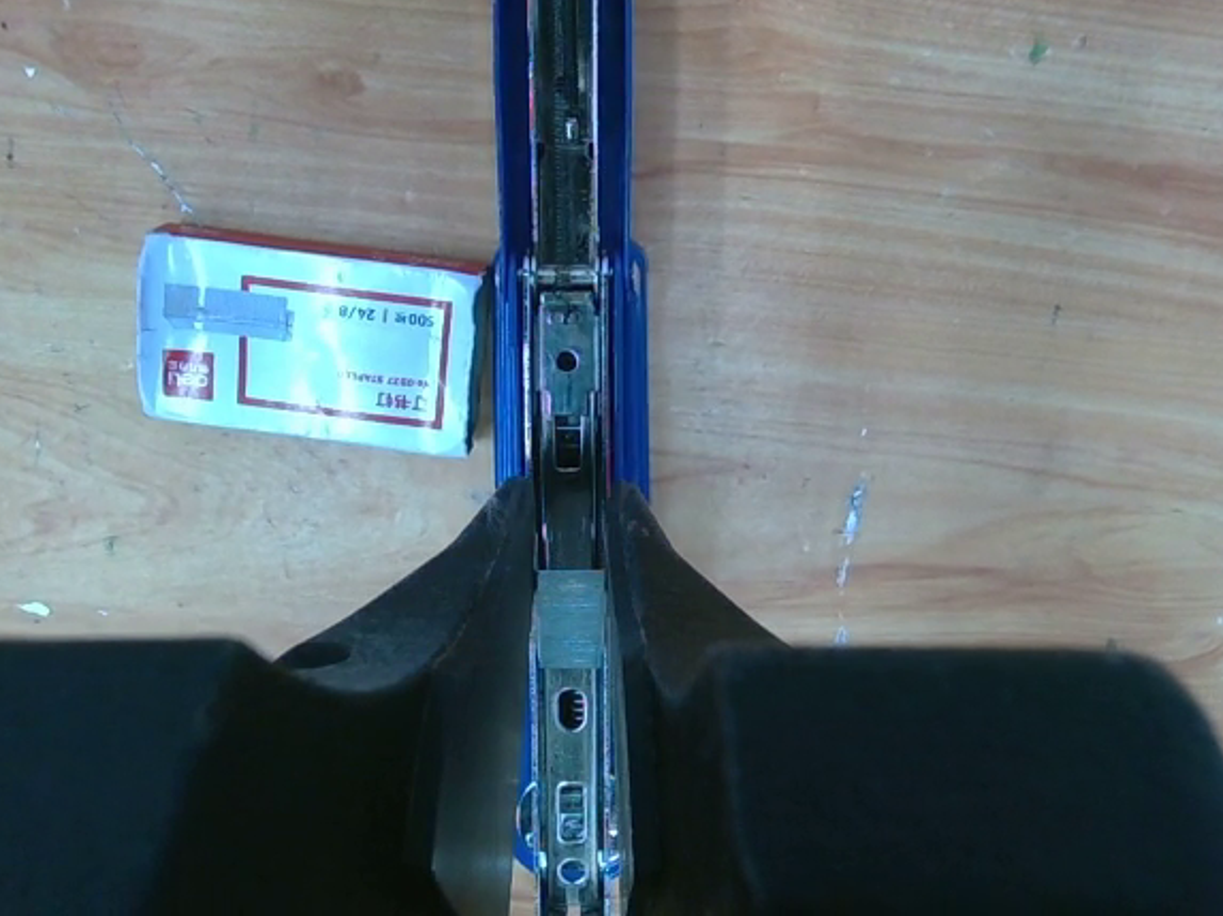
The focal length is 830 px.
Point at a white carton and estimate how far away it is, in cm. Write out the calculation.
Location: (289, 338)
Edges: (138, 316), (477, 361)
Apparent size = sqrt((477 - 138)^2 + (361 - 316)^2) = 342 px
Actual size: about 6.8 cm
Depth = focal length * actual size / apparent size = 830 * 6.8 / 342 = 16.5 cm
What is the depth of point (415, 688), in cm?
5.3
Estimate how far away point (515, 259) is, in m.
0.151
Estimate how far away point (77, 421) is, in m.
0.184
